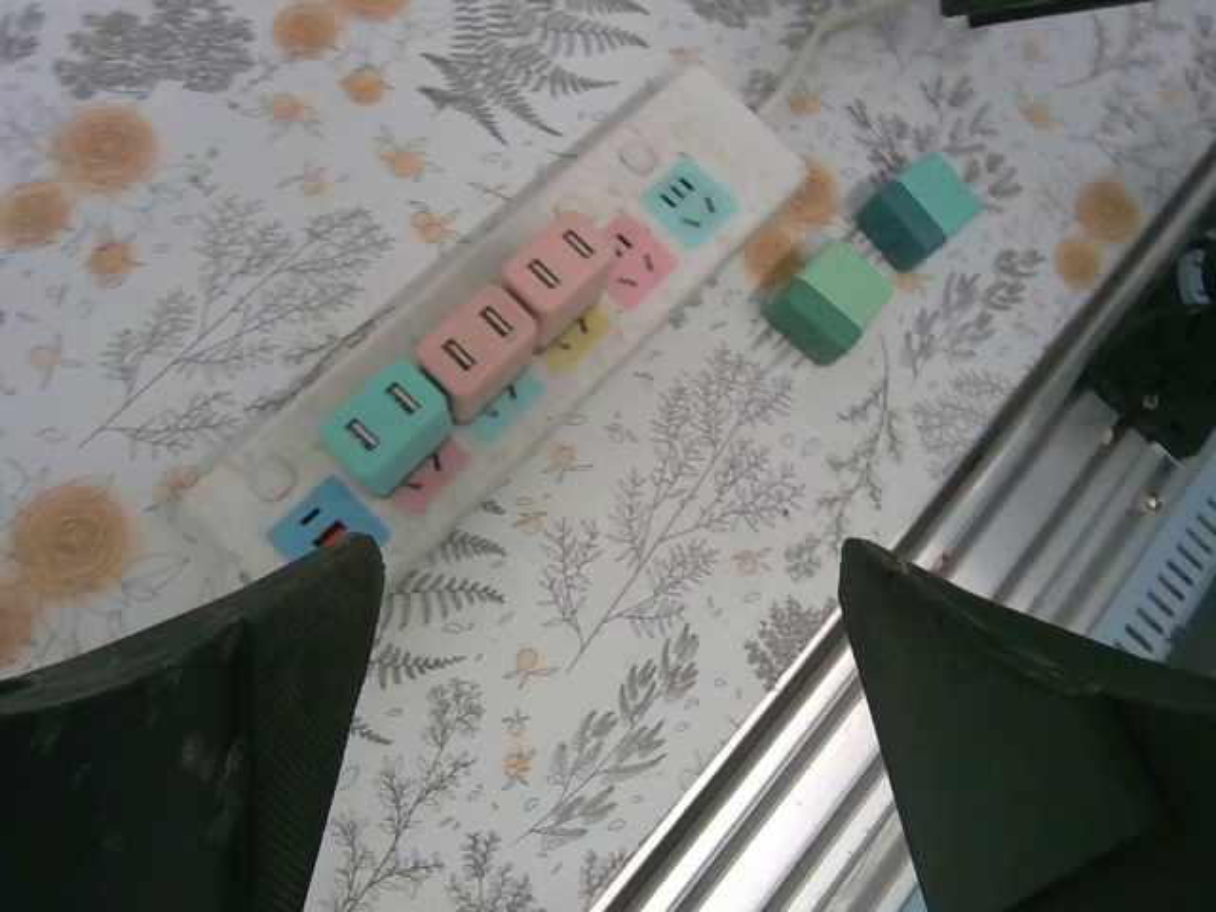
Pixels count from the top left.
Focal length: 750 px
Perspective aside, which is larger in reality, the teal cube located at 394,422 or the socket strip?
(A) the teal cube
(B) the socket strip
B
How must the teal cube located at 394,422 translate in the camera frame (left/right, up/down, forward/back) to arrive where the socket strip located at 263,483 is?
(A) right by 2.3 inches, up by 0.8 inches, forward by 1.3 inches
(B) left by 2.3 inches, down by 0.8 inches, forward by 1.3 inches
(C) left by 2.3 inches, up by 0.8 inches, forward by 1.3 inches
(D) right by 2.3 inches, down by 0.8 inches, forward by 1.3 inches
B
